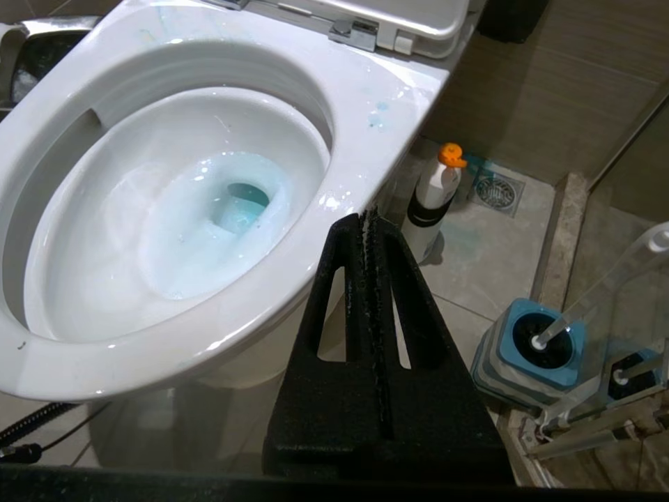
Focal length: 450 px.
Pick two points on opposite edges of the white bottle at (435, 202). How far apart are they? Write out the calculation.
Physical span ≈ 5.9 cm
Endpoints: (413, 193), (448, 208)
Apparent span = √((448 − 413)² + (208 − 193)²) = 38 px
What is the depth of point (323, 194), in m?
0.415
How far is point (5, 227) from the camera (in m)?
0.405
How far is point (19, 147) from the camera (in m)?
0.437
